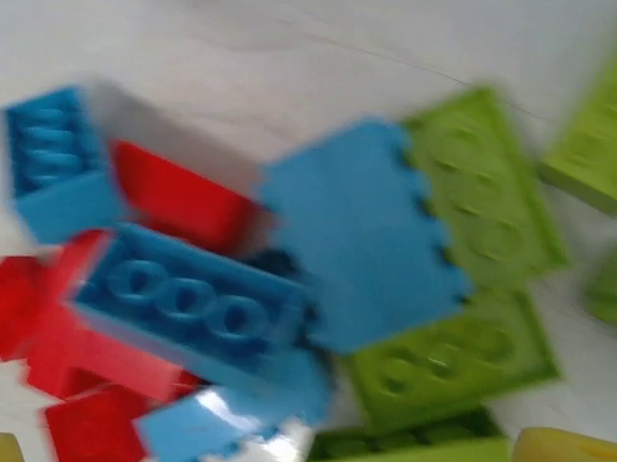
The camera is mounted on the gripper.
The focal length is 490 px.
the lime green lego at (486, 196) length (mm) = 62
depth of the red lego at (96, 443) (mm) = 179
Euclidean distance the small green brick at (426, 375) to the lime green lego at (486, 196) (mm) = 62
the lime green lego at (486, 196) depth estimate (mm) = 158
